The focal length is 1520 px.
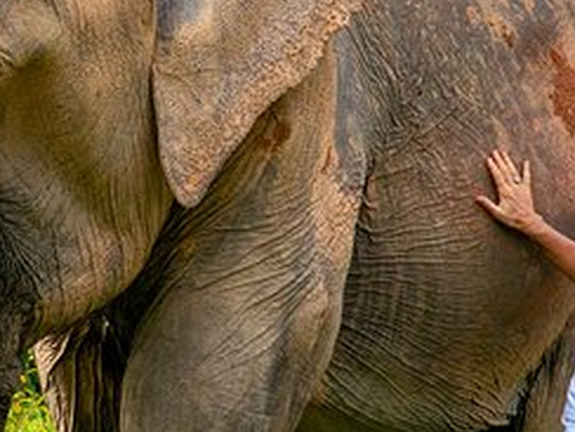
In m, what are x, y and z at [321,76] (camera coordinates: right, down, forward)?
(0.07, -0.27, 3.02)

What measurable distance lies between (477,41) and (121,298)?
120cm

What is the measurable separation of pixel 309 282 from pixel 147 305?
1.05 ft

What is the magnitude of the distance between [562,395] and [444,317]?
889 millimetres

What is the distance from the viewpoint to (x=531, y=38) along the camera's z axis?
155 inches

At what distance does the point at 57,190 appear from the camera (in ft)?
8.31

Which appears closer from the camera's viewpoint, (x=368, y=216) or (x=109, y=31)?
(x=109, y=31)

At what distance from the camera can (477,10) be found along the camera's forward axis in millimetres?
3741

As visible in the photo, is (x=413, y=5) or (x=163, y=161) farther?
(x=413, y=5)

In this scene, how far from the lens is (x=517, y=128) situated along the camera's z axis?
3.75 meters

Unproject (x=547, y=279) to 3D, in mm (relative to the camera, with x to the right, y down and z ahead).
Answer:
(653, 160, 3897)

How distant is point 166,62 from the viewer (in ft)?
8.74

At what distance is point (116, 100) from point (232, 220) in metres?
0.43

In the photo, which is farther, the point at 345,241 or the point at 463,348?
the point at 463,348

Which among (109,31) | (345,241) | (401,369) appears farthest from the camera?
(401,369)

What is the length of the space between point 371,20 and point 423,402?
3.22 feet

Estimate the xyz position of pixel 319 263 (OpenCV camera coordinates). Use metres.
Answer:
(0.06, 0.09, 2.99)

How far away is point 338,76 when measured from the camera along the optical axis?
3.15 m

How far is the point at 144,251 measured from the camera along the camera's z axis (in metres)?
2.74

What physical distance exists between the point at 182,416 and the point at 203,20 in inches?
28.9

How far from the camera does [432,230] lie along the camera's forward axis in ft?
11.5

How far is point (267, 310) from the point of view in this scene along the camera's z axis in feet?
9.49

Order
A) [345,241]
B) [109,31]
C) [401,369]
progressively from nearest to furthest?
[109,31], [345,241], [401,369]
